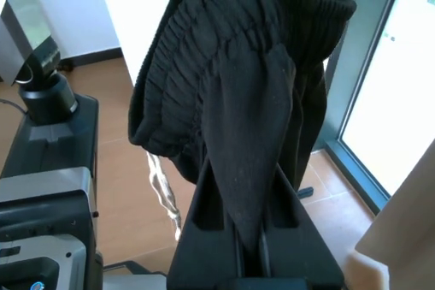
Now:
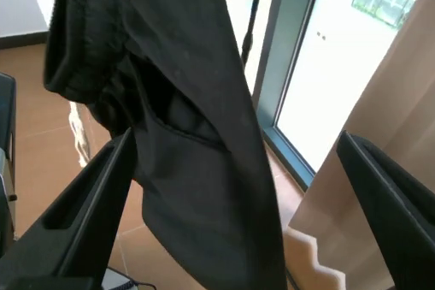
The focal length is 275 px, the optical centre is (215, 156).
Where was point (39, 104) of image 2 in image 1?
[110, 115]
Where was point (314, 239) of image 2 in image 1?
[385, 266]
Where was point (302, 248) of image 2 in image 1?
[371, 275]
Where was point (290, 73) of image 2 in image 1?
[360, 84]
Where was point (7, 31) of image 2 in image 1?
[86, 49]
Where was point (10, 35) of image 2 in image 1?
[89, 52]
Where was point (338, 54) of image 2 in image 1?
[420, 63]
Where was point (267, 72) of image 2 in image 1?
[333, 83]
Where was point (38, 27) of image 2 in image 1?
[112, 44]
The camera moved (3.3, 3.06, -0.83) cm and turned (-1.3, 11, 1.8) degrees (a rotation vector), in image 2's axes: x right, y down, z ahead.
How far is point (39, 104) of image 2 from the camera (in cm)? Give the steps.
Match in image 1: (110, 115)
Lens distortion: small
Corrected for the turn = (110, 115) rotated by (1.3, -11, -1.8) degrees = (42, 109)
Disparity in y = 109 − 104 = 5 px, too small to triangulate
Depth ≈ 175.9 cm
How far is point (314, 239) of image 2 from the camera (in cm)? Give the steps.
Match in image 1: (385, 266)
Lens distortion: small
Corrected for the turn = (385, 266) rotated by (1.3, -11, -1.8) degrees = (321, 245)
Disparity in x = 321 − 314 = 7 px, too small to triangulate
Depth ≈ 128.3 cm
